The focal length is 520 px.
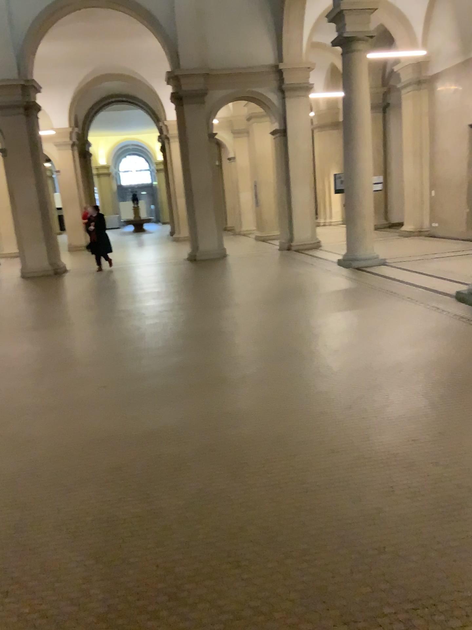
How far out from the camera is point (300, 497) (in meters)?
2.71

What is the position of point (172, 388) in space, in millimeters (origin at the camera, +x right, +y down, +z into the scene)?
(-529, 679, 4410)

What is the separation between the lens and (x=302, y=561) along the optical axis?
2238mm

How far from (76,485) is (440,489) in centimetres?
200

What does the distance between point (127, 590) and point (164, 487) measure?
0.78 m

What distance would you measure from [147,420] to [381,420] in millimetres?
1652

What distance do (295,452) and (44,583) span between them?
1542 millimetres

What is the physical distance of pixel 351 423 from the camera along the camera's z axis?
353cm

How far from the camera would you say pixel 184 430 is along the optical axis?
362 cm

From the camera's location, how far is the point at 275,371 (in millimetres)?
4637

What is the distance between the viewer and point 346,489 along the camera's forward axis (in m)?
2.74

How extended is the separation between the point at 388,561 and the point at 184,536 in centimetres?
92

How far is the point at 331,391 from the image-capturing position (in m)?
4.11

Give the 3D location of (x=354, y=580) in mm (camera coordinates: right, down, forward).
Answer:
(478, 1093, 2104)

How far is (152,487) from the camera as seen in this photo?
9.59ft

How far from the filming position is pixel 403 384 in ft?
13.6

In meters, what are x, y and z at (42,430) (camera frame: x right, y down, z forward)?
(-1.40, 0.89, 3.81)
